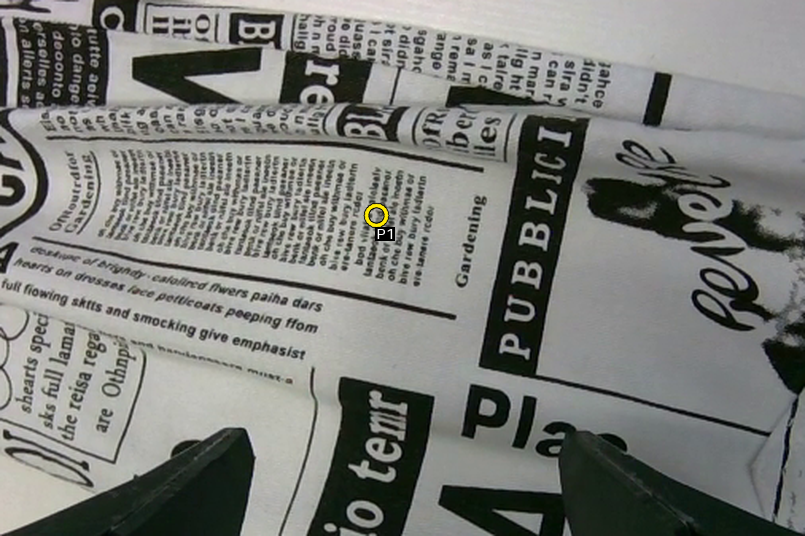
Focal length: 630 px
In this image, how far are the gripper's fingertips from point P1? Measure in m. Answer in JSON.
{"answer_m": 0.093}

